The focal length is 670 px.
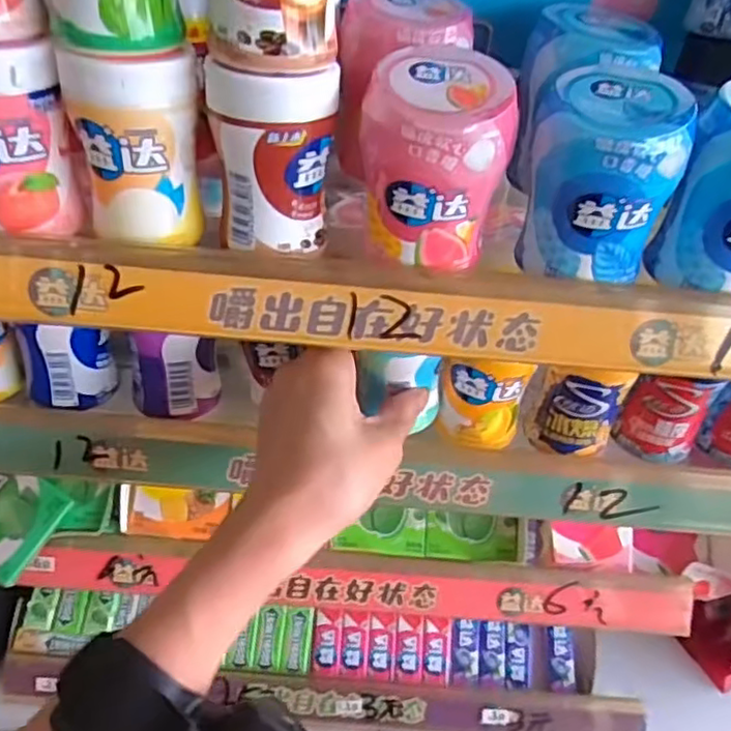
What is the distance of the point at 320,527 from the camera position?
26.9 centimetres

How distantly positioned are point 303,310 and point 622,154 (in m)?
0.142

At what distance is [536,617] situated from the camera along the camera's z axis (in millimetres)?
461

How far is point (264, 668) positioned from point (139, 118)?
1.402ft

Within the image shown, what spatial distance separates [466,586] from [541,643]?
160 mm

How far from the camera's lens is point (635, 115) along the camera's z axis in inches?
10.21

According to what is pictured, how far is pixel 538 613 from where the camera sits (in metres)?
0.460

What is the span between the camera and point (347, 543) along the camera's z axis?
1.484ft

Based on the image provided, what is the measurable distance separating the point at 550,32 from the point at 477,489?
234 millimetres

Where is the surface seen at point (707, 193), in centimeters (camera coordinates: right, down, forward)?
(14.5, -7.3, 28.2)

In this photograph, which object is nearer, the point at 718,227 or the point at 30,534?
the point at 718,227

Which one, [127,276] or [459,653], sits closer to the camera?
[127,276]

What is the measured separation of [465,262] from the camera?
297 millimetres

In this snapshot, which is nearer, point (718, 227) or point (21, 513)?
point (718, 227)

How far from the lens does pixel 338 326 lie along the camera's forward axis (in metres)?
0.291

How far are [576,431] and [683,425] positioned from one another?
6.2 centimetres

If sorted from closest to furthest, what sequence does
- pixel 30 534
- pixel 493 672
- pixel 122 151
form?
pixel 122 151 < pixel 30 534 < pixel 493 672

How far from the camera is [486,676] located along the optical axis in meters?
0.546

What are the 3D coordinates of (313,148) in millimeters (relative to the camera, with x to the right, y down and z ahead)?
(-21, -88, 272)

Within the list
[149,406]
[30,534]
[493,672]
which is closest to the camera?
[149,406]

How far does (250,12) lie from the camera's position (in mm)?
239

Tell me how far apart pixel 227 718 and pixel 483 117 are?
24.5cm

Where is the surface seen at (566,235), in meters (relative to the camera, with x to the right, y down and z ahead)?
(0.086, -0.056, 0.285)
